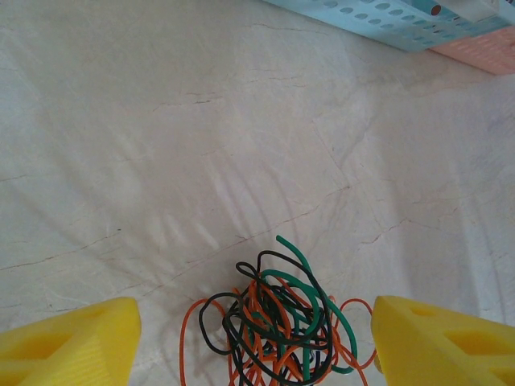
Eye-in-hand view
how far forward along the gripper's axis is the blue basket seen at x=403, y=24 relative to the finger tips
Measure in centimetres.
17.8
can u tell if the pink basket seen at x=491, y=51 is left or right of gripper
right
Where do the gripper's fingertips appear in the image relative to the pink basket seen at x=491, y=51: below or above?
below
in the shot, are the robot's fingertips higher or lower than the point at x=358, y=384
higher
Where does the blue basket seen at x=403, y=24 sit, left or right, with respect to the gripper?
right
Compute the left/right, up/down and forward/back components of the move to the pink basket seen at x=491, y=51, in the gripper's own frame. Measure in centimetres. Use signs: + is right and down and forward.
(22.4, -6.4, 25.5)
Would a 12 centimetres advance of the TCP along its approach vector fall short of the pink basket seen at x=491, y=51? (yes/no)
yes
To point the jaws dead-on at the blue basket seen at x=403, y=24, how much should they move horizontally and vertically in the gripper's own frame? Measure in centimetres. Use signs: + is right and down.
(10.4, -8.3)
